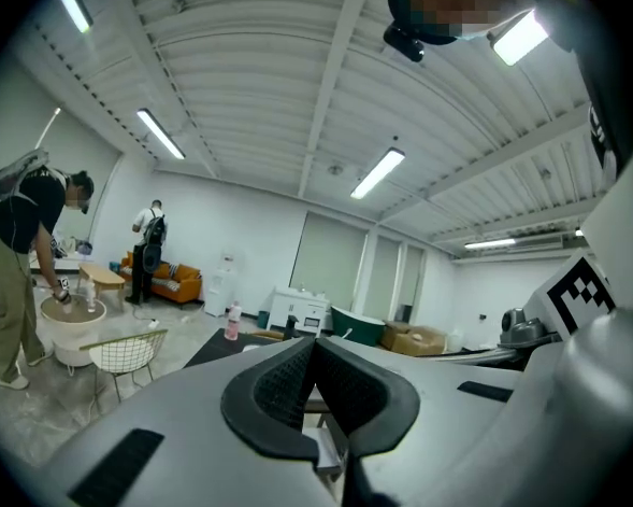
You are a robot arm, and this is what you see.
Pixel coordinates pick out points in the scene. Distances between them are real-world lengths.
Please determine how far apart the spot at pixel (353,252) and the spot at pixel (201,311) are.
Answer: 3.32 m
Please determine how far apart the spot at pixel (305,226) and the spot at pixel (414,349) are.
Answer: 3.09 m
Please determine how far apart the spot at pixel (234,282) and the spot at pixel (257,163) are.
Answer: 2.29 m
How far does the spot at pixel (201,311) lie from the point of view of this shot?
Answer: 2.44 m
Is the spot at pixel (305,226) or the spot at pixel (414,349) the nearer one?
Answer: The spot at pixel (414,349)
